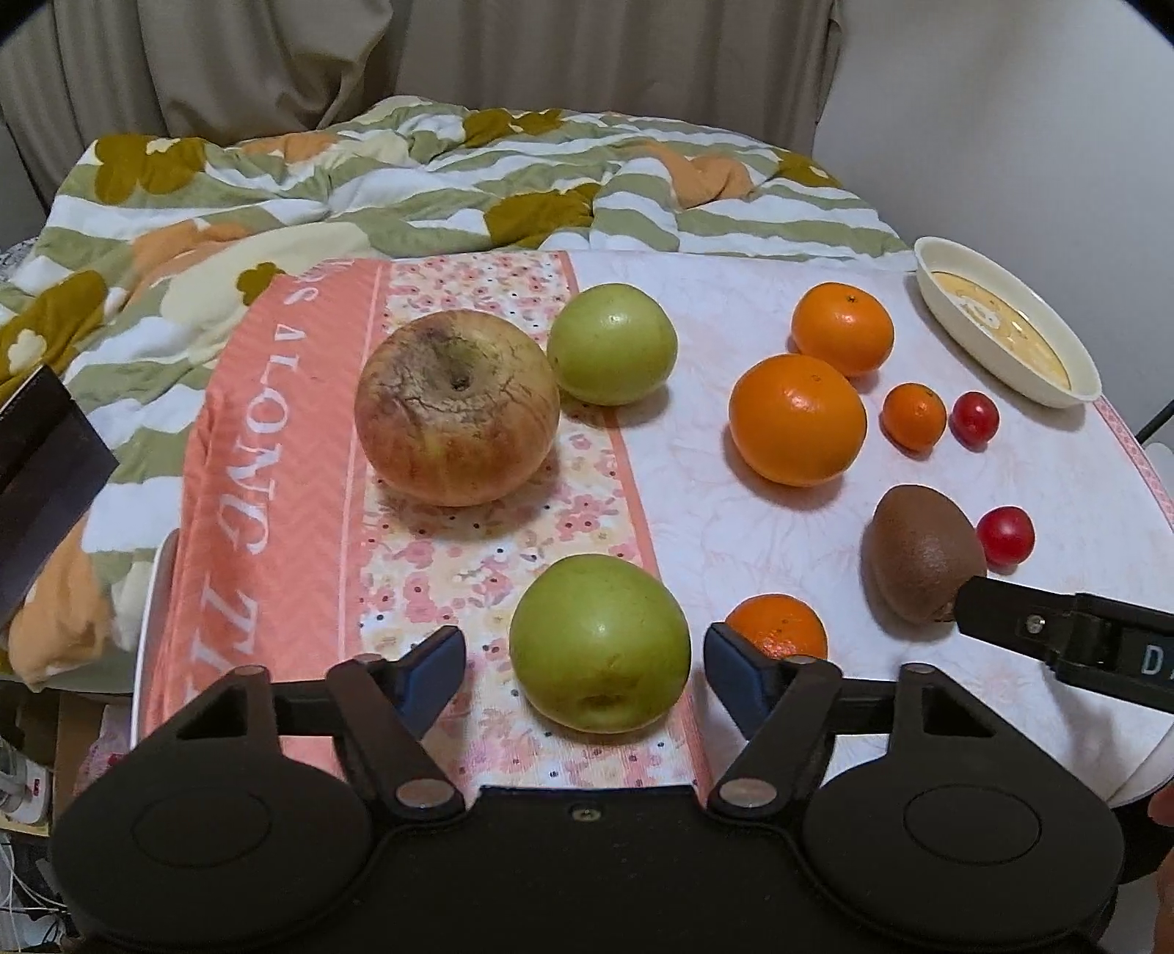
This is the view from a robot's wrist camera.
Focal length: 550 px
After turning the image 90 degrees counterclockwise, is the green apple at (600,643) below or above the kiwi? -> below
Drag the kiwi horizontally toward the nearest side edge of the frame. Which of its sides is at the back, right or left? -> left
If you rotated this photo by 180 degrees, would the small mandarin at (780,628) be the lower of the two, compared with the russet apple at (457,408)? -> no
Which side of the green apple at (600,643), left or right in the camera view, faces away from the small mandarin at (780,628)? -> left
